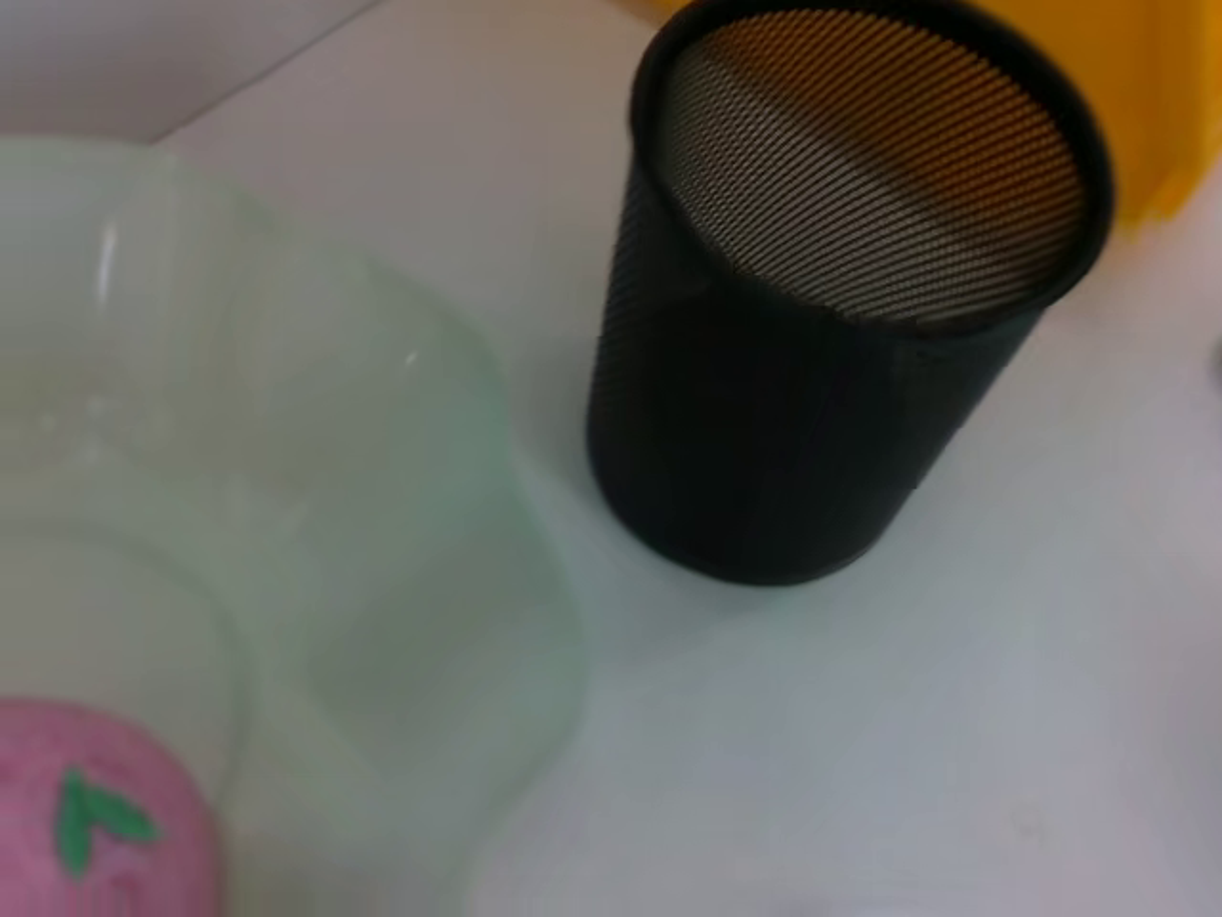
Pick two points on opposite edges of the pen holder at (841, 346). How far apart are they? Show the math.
Physical size ≈ 7.7 cm
Edges: (614, 259), (1039, 318)
Size in the image = √((1039 - 614)² + (318 - 259)²) = 429 px
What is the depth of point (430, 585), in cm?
23.5
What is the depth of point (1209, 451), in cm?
30.4
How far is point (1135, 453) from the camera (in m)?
0.30
